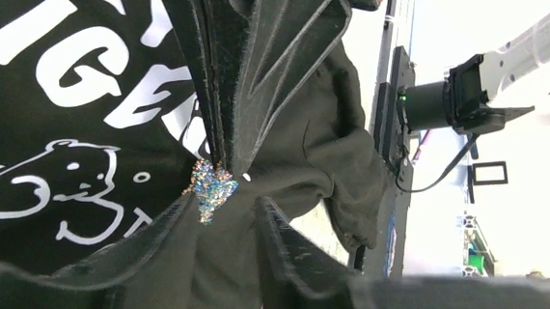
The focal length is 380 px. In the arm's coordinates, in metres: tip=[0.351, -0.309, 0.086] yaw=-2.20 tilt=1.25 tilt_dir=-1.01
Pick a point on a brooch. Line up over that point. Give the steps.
Brooch: pixel (210, 186)
Spot straight below the gripper: (205, 204)
Error right in the picture ≈ 0.001 m
Error up in the picture ≈ 0.008 m
Picture right, in the arm's axes = (cos(yaw), sin(yaw)) = (cos(-2.20), sin(-2.20)) = (-0.589, -0.808)
Picture up, in the arm's axes = (-sin(yaw), cos(yaw)) = (0.808, -0.589)
Move = error right × picture right + error up × picture up = 0.001 × (-0.589, -0.808) + 0.008 × (0.808, -0.589) = (0.006, -0.006) m
Target = tip + move = (0.351, -0.309) + (0.006, -0.006) = (0.357, -0.315) m
Length of the move = √(0.006² + (-0.006)²) = 0.008 m
Already lined up (within 0.02 m)? 0.008 < 0.02, so yes
